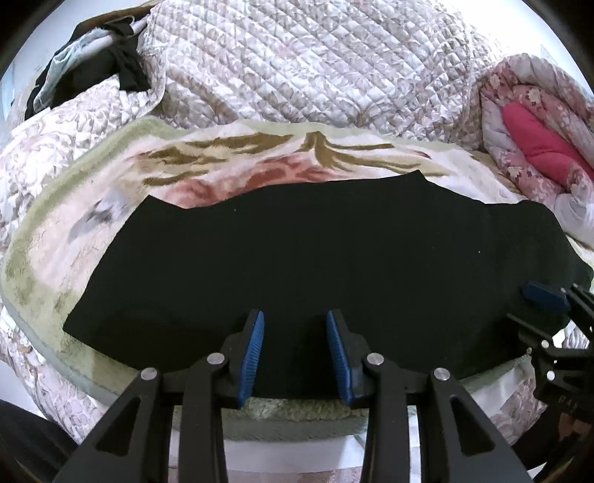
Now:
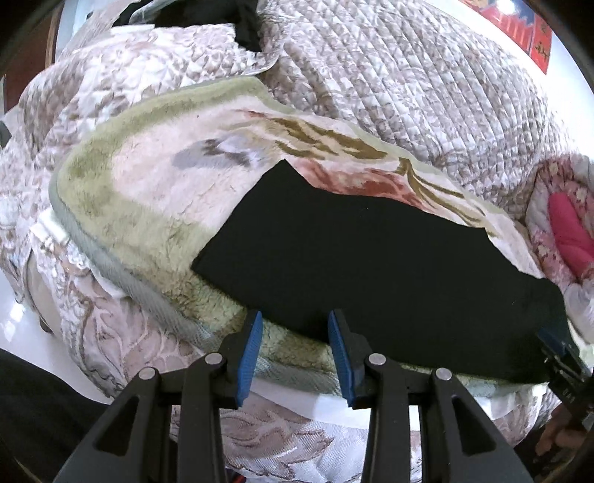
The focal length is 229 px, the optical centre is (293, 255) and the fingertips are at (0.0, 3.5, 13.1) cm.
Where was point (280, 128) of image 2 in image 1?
[154, 163]
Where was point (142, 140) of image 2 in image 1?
[46, 227]
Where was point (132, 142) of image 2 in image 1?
[39, 232]
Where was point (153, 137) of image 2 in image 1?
[54, 220]
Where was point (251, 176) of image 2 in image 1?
[113, 229]
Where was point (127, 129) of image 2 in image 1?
[34, 223]
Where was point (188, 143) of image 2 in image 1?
[82, 213]
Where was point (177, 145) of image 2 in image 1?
[75, 218]
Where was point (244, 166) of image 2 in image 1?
[105, 222]
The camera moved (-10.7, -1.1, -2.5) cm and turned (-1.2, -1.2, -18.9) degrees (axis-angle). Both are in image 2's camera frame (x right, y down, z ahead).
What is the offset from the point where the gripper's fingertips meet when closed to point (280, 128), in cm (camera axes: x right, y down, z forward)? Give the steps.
Match in image 1: (154, 163)
Lens distortion: too large to triangulate
Estimated depth ≈ 25.8 cm
Right of the camera ≈ -1.6 cm
Down from the camera ≈ -16.1 cm
From the fingertips = (right, down, depth) - fingertips = (-1.6, -16.1, 25.8) - (0.0, 3.5, 13.1) = (-1.6, -19.6, 12.7) cm
Between the fingers? no
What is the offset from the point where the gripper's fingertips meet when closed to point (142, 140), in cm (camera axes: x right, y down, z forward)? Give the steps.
Match in image 1: (46, 227)
Lens distortion: too large to triangulate
Estimated depth ≈ 17.4 cm
Right of the camera ≈ -15.4 cm
Down from the camera ≈ -11.8 cm
From the fingertips = (right, down, depth) - fingertips = (-15.4, -11.8, 17.4) - (0.0, 3.5, 13.1) = (-15.4, -15.3, 4.3) cm
Between the fingers? no
